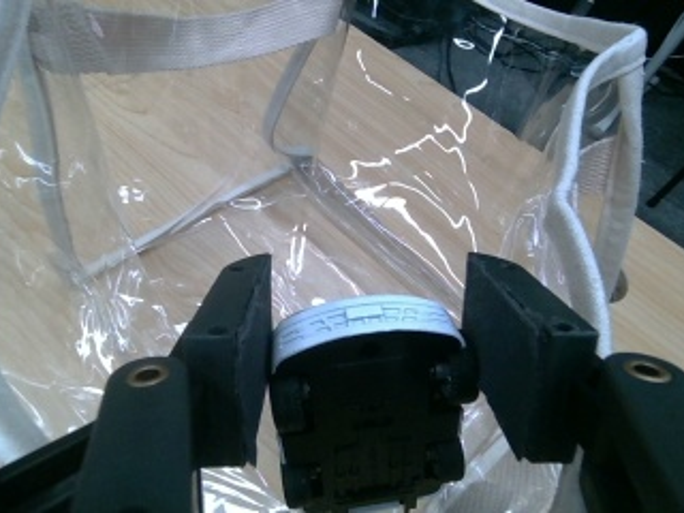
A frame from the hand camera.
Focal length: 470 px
1. I wonder if the spot at pixel (351, 234) is further away from the camera than the spot at pixel (571, 385). Answer yes or no.
Yes.
2. For the spot at pixel (268, 116) and the spot at pixel (172, 370), whose distance to the camera is larger?
The spot at pixel (268, 116) is farther.
3. Estimate the true distance between the spot at pixel (571, 385) and the spot at pixel (351, 234). A rough figure will do.
Looks like 268 mm.
4. What's the depth to the spot at pixel (152, 210)? A rough figure will do.
About 319 mm.
5. From this vantage point, how far off is the spot at pixel (114, 458)? A rough figure will do.
50 mm, roughly.
6. Distance from the spot at pixel (152, 210) to the spot at pixel (172, 370)? A rough figure will do.
~280 mm
7. Can you measure the spot at pixel (114, 458) to the spot at pixel (364, 394)? A rough figure will do.
About 50 mm, straight-line.
